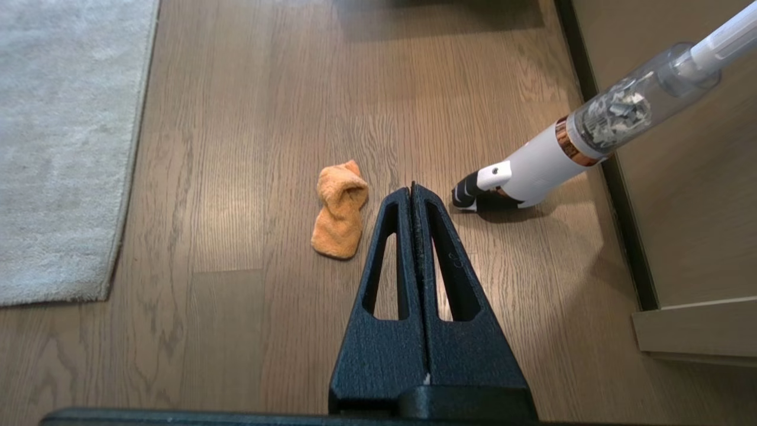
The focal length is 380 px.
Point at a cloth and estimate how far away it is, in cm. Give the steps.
Pixel: (339, 209)
Endpoints: (335, 258), (346, 162)
Size in pixels = √((346 - 335)² + (258 - 162)²) = 97 px
Real size ≈ 17.9 cm
Distance = focal length · real size / size in pixels = 380 · 17.9 / 97 = 70.1 cm
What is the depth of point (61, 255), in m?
0.689
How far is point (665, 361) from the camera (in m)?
0.598
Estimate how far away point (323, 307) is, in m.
0.645
